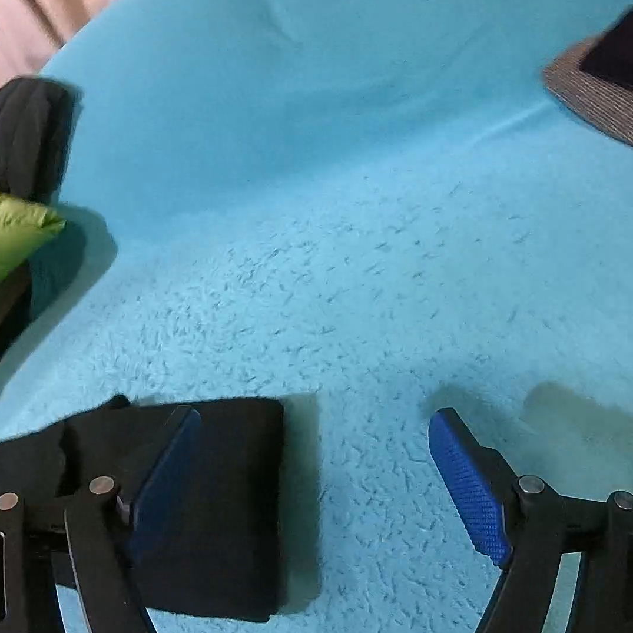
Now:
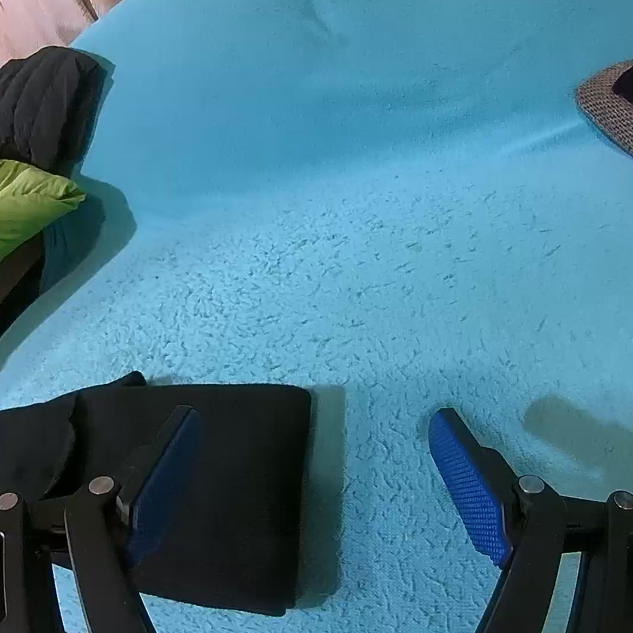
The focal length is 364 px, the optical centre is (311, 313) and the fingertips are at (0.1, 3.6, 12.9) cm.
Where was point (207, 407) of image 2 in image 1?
[201, 411]
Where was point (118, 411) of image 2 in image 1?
[103, 436]
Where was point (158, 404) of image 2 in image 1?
[146, 421]
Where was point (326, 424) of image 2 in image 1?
[300, 433]
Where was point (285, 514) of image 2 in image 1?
[262, 524]
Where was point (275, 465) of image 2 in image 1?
[251, 477]
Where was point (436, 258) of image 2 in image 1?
[405, 256]
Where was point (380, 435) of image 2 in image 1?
[353, 440]
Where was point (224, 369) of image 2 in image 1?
[202, 385]
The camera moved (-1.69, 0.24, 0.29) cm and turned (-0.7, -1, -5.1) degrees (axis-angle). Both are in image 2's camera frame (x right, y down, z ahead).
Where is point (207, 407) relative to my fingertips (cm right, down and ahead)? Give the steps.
Match in image 1: (201, 411)
Lens distortion: too large to triangulate
Estimated depth ≈ 20.1 cm
Right of the camera ≈ -6.0 cm
Down from the camera ≈ 5.5 cm
Offset = (right, down, depth) − fingertips = (-6.0, 5.5, 20.1) − (0.1, 3.6, 12.9) = (-6.1, 1.9, 7.2) cm
Would closing now pinch that exact spot? no
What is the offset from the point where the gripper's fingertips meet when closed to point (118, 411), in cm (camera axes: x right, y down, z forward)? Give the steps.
Match in image 1: (103, 436)
Lens distortion: too large to triangulate
Estimated depth ≈ 21.4 cm
Right of the camera ≈ -13.0 cm
Down from the camera ≈ 6.6 cm
Offset = (right, down, depth) − fingertips = (-13.0, 6.6, 21.4) − (0.1, 3.6, 12.9) = (-13.1, 3.0, 8.5) cm
Would closing now pinch that exact spot? no
